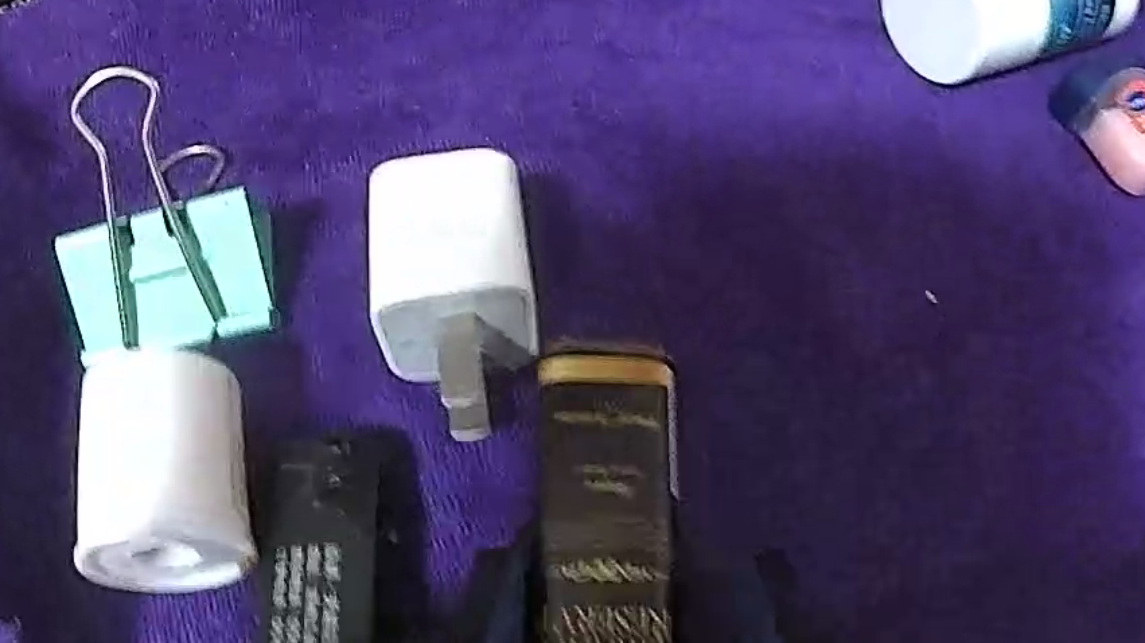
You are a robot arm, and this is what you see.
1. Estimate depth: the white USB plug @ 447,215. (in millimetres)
129 mm or so.
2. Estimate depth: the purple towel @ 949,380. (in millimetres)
152 mm or so.
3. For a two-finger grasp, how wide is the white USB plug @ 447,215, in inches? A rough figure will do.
Looks like 1 in.
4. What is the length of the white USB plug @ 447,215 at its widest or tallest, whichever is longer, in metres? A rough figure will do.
Estimated 0.05 m.
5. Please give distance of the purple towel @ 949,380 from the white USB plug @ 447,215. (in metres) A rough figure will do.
I'd say 0.10 m.
